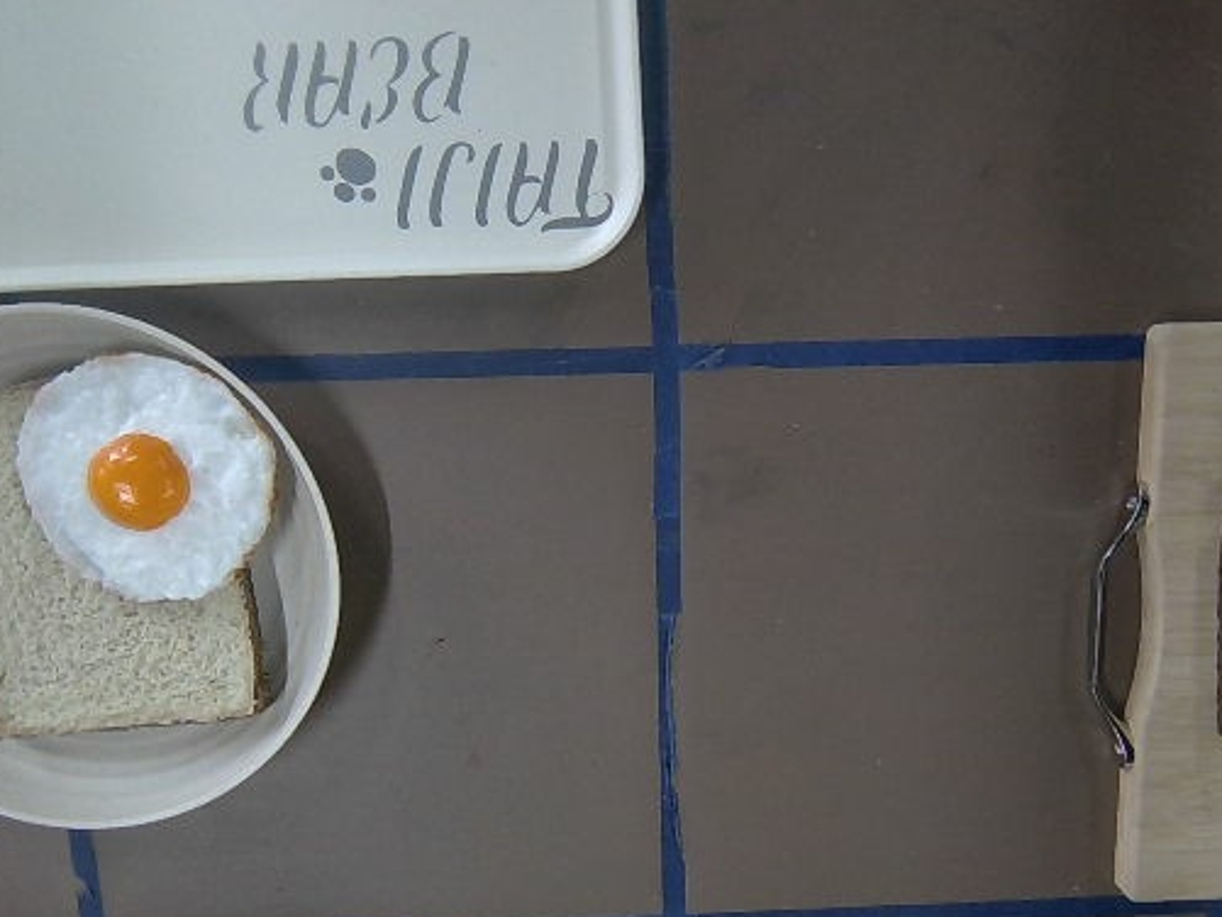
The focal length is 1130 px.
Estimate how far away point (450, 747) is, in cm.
46.8
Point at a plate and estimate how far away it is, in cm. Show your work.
Location: (130, 774)
Endpoints: (121, 315), (121, 825)
Span in pixels = 825 − 315 = 510 px
True span ≈ 19.6 cm
Distance from the camera = focal length × true span / span in pixels = 1130 × 19.6 / 510 = 43.4 cm
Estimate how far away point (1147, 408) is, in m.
0.45
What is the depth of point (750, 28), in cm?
41.9
